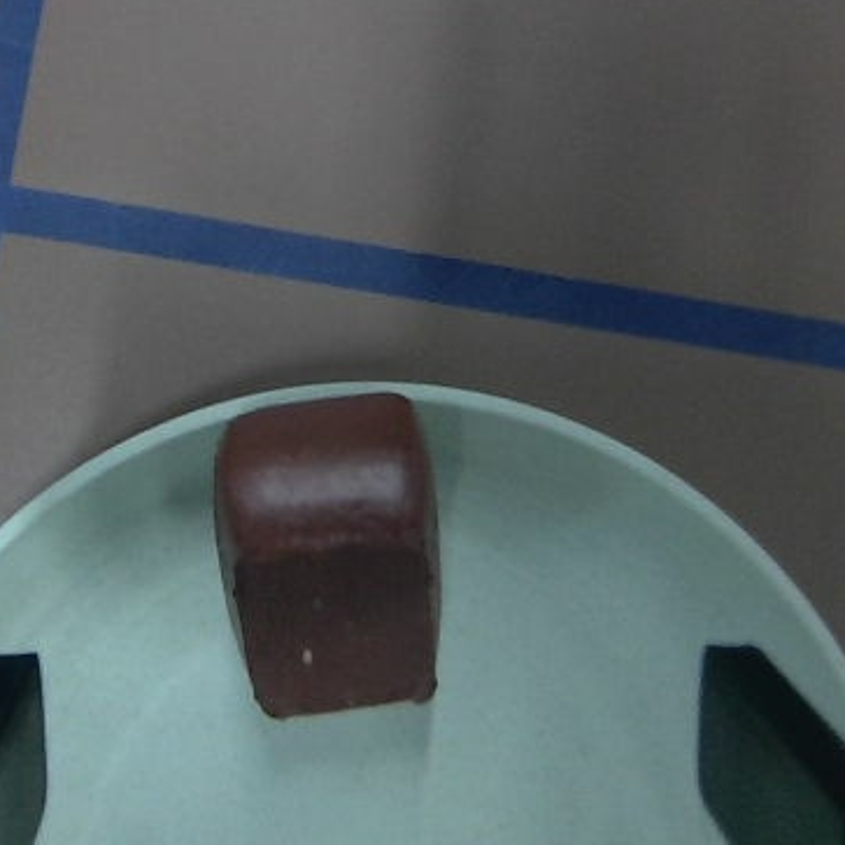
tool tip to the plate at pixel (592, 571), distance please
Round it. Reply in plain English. The plate at pixel (592, 571) lies roughly 7 cm from the fingertips.
